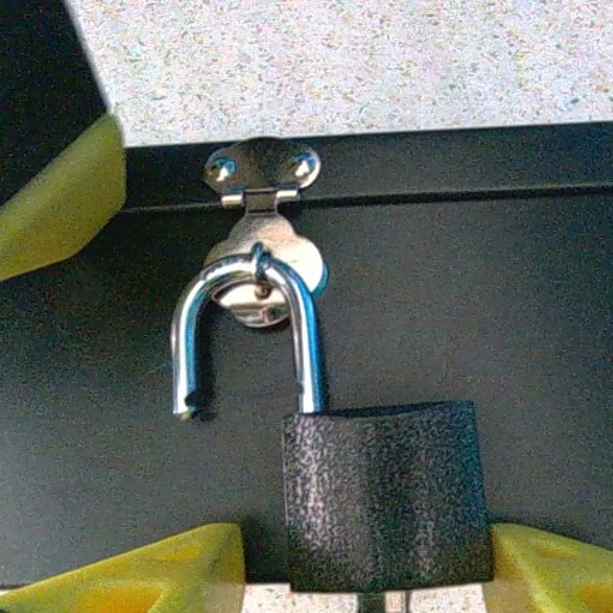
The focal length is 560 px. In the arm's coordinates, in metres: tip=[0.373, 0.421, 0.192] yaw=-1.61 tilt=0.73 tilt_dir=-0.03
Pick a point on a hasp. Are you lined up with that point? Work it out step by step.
Hasp: pixel (264, 170)
Where the gripper would land if it went straight down: (363, 549)
Offset right in the image ≈ -0.019 m
Offset up in the image ≈ 0.071 m
Image right, in the arm's axes = (cos(yaw), sin(yaw)) = (cos(-1.61), sin(-1.61)) = (-0.039, -0.999)
Image up, in the arm's axes = (-sin(yaw), cos(yaw)) = (0.999, -0.039)
Move = offset right × image right + offset up × image up = -0.019 × (-0.039, -0.999) + 0.071 × (0.999, -0.039) = (0.072, 0.016) m
Goal = tip + move = (0.373, 0.421) + (0.072, 0.016) = (0.445, 0.437) m
Distance to move = √(0.072² + 0.016²) = 0.074 m
Lined up (within 0.02 m)? 0.074 ≥ 0.02, so no
